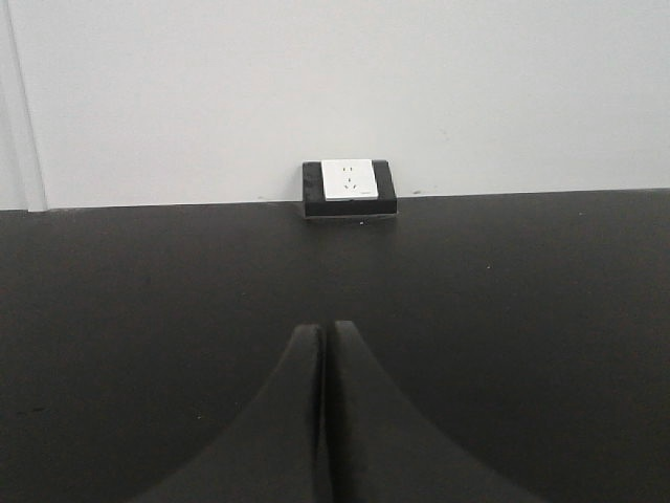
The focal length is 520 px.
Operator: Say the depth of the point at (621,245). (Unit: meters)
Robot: 0.694 metres
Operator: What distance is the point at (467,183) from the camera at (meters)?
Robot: 0.918 metres
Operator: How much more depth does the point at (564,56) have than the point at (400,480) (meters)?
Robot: 0.769 metres
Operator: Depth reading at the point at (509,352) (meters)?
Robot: 0.458 metres
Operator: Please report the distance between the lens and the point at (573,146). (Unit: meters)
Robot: 0.889 metres
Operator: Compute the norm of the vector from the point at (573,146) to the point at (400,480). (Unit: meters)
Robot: 0.943 metres
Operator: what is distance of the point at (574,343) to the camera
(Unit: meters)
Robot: 0.474 metres
